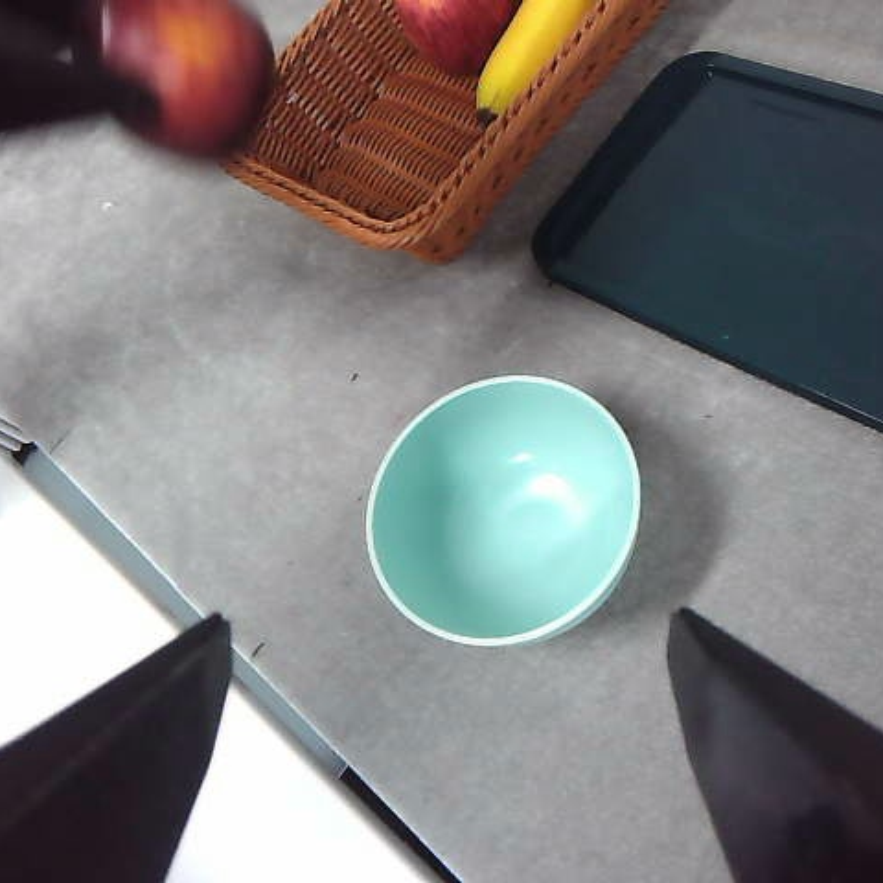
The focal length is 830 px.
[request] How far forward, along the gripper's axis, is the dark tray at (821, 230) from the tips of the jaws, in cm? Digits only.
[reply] 30.7
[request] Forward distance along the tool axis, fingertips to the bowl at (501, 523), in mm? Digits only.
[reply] 253
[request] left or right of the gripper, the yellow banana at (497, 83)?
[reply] right
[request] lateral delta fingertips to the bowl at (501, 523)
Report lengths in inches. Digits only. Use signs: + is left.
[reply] -1.0
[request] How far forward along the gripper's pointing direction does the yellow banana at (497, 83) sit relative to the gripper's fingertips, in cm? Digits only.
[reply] 39.7
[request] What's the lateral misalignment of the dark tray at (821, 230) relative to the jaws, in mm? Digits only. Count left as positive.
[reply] -179
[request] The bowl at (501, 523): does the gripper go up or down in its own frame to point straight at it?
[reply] down
